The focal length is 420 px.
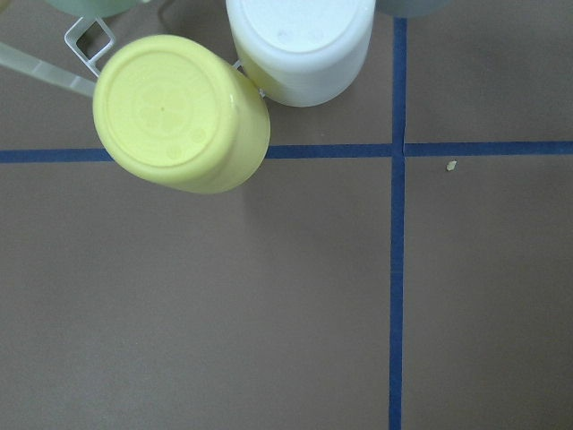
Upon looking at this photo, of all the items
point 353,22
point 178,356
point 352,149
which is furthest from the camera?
point 178,356

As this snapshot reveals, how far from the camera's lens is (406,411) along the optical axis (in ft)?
1.089

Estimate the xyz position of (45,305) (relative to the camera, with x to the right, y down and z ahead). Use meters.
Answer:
(-0.194, 0.070, 0.334)

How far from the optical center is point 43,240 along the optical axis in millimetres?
328

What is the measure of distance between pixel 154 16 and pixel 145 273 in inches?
7.66

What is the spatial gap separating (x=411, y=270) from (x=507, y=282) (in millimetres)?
73

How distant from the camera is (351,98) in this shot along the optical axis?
1.014ft

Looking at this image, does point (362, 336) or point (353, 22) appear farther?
point (362, 336)

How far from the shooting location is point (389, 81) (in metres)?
0.307

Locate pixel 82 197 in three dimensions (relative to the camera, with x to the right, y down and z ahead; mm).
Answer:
(-158, -15, 323)

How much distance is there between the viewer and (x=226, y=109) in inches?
6.36

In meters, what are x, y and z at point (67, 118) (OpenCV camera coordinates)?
(-0.167, -0.075, 0.317)

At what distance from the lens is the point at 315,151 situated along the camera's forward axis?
1.031 ft

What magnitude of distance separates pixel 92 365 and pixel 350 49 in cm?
31.3

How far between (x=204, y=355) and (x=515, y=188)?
27.2 centimetres

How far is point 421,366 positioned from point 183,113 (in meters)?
0.272

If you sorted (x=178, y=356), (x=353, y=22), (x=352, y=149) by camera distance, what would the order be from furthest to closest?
1. (x=178, y=356)
2. (x=352, y=149)
3. (x=353, y=22)

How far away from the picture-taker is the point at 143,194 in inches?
12.67

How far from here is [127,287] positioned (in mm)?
330

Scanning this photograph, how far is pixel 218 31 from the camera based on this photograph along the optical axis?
1.009 ft

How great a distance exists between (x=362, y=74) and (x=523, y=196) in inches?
5.95

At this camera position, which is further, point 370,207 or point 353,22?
point 370,207

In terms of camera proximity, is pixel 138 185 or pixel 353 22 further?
pixel 138 185
